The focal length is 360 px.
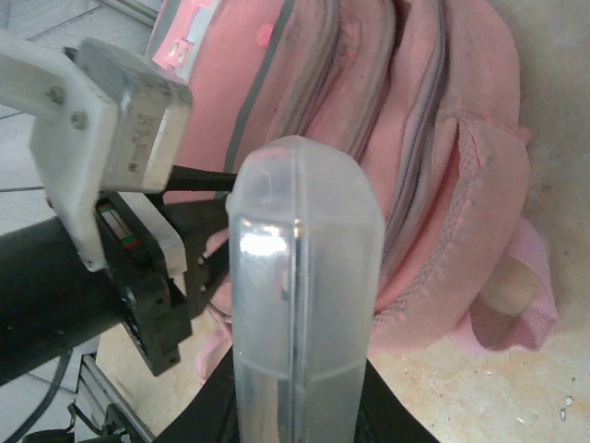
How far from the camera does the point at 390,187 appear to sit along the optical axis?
182 mm

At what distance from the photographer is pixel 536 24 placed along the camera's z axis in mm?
202

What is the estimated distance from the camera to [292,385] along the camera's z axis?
0.070 meters

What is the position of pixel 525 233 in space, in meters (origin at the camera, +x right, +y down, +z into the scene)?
(0.117, 0.007, 0.182)

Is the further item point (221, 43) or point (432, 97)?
point (221, 43)

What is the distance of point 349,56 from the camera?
201 mm

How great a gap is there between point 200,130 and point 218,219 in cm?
12.5

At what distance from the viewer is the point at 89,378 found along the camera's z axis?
0.675 m

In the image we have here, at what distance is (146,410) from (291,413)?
51.5 cm

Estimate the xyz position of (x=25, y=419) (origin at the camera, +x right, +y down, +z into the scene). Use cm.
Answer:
(-50.2, 36.8, 66.3)

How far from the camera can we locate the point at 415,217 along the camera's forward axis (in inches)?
6.91

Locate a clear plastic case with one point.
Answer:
(304, 278)

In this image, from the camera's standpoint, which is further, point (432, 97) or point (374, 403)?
point (432, 97)

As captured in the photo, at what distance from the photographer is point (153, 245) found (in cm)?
14.5

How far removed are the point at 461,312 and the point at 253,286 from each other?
0.504ft

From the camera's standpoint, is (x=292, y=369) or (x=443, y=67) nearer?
(x=292, y=369)

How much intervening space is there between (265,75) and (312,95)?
0.139 ft

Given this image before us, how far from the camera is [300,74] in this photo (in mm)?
206
